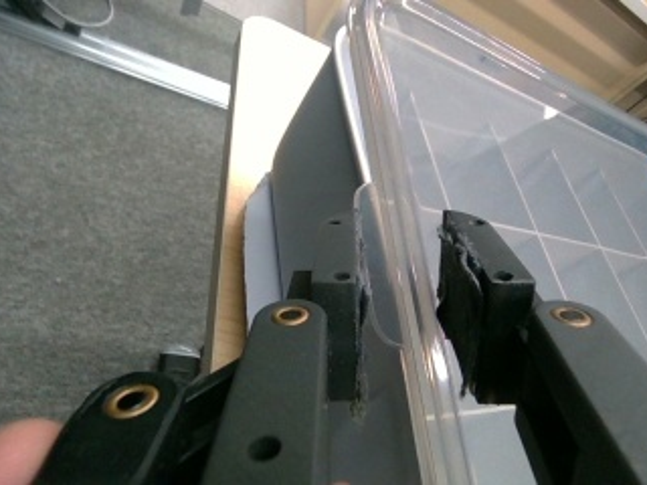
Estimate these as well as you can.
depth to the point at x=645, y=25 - 150 centimetres
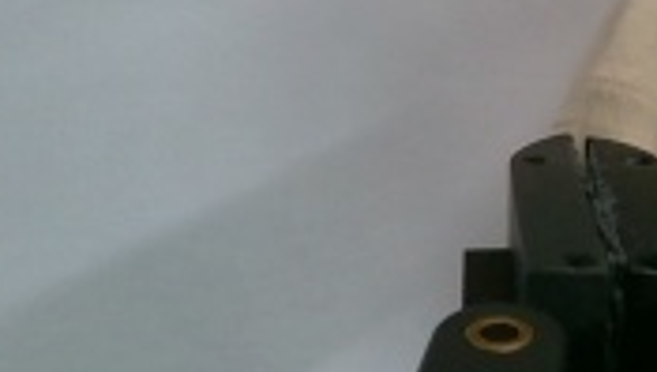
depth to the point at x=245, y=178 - 15 centimetres
